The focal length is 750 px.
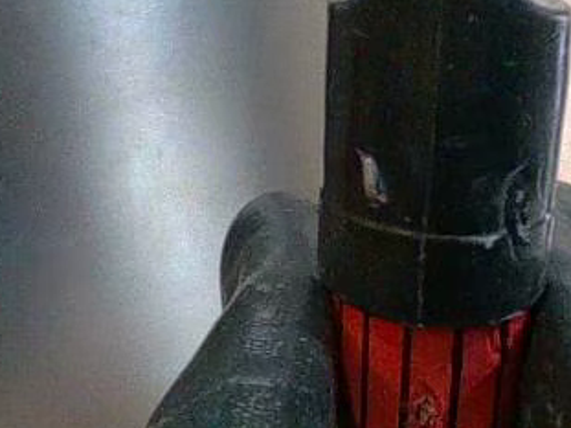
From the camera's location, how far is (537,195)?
67mm

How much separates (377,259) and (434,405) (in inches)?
0.64

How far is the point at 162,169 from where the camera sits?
391 millimetres

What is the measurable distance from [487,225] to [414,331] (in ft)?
0.040

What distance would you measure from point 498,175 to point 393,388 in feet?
0.078

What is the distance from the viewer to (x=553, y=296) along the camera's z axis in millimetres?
73

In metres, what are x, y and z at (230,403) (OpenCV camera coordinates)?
(-0.004, 0.015, 0.061)

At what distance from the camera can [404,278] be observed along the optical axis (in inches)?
2.67

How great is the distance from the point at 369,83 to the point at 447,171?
1.0 centimetres

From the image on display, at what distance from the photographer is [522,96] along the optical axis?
0.062 m

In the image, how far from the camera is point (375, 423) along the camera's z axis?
7.6 centimetres

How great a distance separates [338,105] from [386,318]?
20 millimetres

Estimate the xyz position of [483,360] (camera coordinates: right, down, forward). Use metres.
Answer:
(0.019, 0.014, 0.071)

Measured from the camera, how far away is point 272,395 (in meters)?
0.062

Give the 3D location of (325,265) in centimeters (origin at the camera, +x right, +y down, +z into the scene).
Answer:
(0.4, 0.5, 7.5)

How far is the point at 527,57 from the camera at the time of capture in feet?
0.203

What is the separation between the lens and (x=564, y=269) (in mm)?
76
